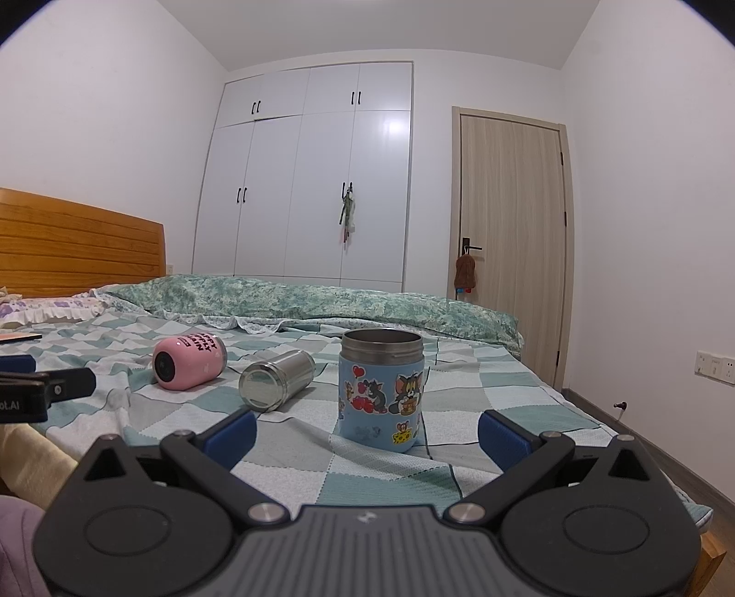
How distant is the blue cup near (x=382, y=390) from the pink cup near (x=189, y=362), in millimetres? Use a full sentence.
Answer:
The straight-line distance between the pink cup near (x=189, y=362) and the blue cup near (x=382, y=390) is 315 mm.
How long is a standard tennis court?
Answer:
A standard tennis court is about 23.77 metres long.
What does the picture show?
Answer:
A gripper faces a blue container with cartoon stickers, with a pink container and a clear or silvery one lying behind it on a checked bedspread, and a white wardrobe and a wooden door in the background.
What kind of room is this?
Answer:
A bedroom
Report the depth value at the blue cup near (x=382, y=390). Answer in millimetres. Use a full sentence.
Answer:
The blue cup near (x=382, y=390) has a depth from the camera of 300 mm.
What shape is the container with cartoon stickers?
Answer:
It is a cylinder with an open top.
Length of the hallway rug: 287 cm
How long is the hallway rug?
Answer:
287 cm
